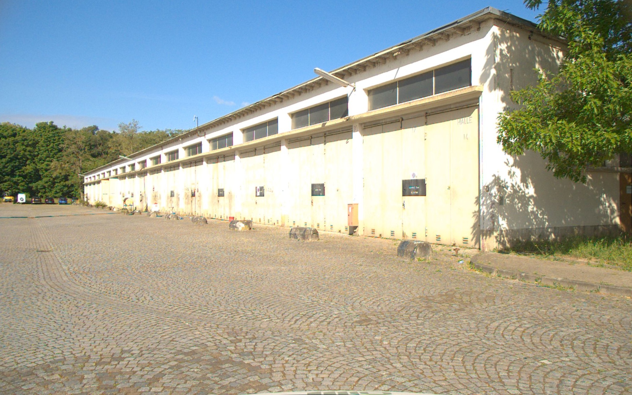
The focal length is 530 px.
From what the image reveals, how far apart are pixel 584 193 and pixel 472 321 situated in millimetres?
9745

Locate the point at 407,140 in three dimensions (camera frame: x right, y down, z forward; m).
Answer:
(2.63, -1.58, 16.25)

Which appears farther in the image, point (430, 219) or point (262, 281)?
point (430, 219)

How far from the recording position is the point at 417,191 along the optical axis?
1586cm

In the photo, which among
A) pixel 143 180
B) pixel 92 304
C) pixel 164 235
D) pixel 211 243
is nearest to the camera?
pixel 92 304

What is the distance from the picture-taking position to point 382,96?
18.9 m

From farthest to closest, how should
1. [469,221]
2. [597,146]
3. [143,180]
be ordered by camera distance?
1. [143,180]
2. [469,221]
3. [597,146]

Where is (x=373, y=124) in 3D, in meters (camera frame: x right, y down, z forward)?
(1.75, -2.22, 17.88)

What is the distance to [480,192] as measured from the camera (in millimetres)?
13529

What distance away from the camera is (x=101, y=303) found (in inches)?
314

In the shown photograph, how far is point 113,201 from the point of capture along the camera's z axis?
65.5 metres

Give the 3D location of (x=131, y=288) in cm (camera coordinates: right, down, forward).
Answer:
(-327, 155, 917)

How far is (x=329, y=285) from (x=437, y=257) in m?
3.99

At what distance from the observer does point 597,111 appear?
9005 mm

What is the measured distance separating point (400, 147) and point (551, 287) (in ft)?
26.8

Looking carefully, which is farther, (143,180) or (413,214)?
(143,180)

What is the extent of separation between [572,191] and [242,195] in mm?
18040

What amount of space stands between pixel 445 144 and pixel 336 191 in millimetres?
6054

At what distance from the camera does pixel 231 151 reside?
29683 millimetres

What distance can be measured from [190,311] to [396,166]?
1054 cm

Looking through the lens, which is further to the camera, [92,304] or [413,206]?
[413,206]

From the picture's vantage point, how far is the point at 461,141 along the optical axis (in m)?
14.2

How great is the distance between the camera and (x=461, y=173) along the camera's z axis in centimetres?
1422
